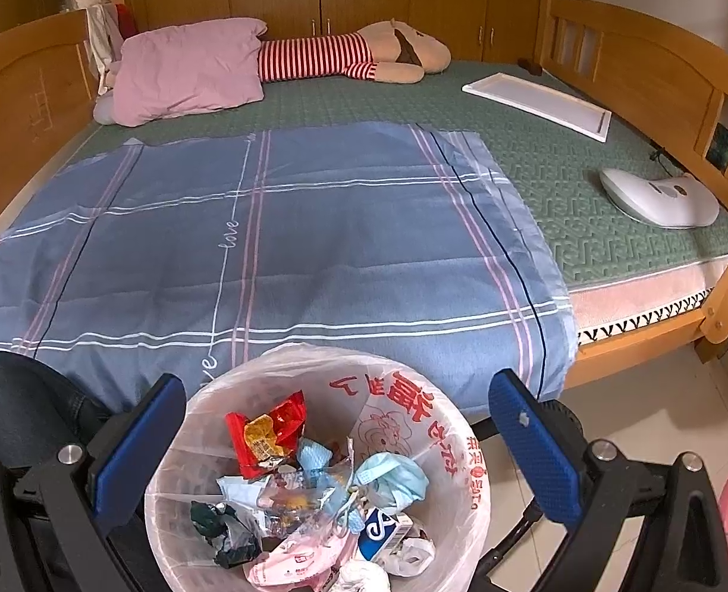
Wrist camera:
| lens-to-blue checked sheet at <285, 241> distance | 51 cm |
| measured depth of the pale tiled floor at <636, 407> | 69 cm |
| depth reading for pixel <341, 319> | 42 cm |
| the red-striped shirt at <345, 53> distance from lens | 105 cm |
